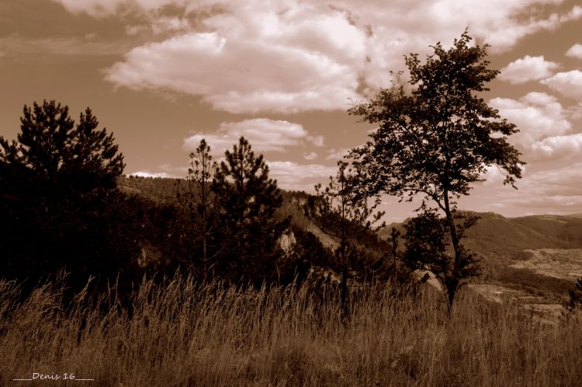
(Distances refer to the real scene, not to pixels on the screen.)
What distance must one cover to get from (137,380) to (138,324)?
64.8 inches

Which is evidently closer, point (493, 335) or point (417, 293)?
point (493, 335)

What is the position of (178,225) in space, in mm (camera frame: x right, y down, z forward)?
(-4113, 1181, 12719)

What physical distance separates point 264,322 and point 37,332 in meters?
2.71

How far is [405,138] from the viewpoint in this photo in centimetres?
1358

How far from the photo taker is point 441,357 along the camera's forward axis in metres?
3.85

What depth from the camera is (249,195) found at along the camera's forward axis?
68.3ft

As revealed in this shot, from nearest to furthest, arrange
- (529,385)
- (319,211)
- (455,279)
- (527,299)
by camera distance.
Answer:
(529,385) → (527,299) → (455,279) → (319,211)

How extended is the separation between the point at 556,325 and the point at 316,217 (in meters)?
13.3

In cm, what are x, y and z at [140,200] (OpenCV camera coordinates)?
(-1521, 66, 3494)

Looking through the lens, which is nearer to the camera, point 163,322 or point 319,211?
point 163,322

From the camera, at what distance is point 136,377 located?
10.9 ft

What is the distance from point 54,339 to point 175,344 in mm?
1337

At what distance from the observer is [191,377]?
11.2ft

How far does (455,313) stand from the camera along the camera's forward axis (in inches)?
218

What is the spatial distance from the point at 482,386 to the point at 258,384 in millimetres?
2095

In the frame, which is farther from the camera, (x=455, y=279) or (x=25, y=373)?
(x=455, y=279)

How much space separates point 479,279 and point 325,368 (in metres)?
12.1

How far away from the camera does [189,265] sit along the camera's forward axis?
1182 cm

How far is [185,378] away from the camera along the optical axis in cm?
331

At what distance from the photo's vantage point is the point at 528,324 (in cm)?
505

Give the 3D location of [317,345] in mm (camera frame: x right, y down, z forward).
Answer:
(315, 1782, 4074)

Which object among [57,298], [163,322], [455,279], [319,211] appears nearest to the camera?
[163,322]
